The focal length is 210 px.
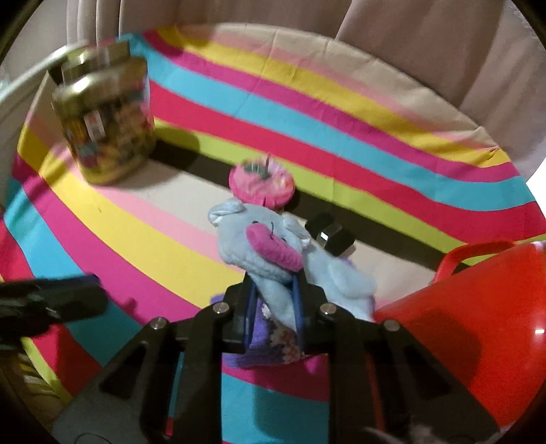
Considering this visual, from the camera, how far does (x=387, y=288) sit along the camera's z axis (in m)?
0.198

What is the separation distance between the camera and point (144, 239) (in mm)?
186

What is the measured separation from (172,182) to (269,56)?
30.5cm

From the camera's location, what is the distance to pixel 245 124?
13.14 inches

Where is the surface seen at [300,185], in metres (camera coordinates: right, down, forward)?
(0.032, -0.037, 0.269)

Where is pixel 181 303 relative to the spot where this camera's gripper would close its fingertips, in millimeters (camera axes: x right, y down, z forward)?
(-82, 41, 28)

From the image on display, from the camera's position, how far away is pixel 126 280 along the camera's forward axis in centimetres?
15.6

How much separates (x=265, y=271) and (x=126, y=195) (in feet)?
0.719

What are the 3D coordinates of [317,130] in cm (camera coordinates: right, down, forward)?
(7.3, -14.7, 34.9)

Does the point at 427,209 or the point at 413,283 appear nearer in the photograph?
the point at 413,283

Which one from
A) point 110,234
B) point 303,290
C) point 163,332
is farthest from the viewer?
point 110,234

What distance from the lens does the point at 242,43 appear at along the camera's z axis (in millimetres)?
319

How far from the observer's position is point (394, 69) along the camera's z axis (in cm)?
27.5

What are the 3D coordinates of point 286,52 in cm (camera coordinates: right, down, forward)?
(2.0, -30.8, 31.5)

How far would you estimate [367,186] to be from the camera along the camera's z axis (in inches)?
11.56

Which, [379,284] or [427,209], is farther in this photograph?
[427,209]

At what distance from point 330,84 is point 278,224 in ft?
1.108

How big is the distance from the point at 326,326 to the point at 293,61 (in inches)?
16.45

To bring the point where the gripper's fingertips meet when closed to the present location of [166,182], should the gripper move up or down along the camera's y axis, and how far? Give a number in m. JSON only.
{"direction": "up", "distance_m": 0.075}

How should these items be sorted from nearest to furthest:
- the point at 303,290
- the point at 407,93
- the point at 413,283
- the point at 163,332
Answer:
1. the point at 163,332
2. the point at 303,290
3. the point at 413,283
4. the point at 407,93

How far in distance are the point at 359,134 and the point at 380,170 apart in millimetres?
82

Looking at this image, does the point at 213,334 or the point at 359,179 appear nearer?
the point at 213,334

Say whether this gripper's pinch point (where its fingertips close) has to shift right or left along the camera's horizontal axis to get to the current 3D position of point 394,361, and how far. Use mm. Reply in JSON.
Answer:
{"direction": "right", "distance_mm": 36}

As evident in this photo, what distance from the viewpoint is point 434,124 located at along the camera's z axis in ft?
0.995

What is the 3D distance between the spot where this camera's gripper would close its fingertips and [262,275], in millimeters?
33

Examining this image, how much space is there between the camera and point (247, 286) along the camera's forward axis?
0.307ft
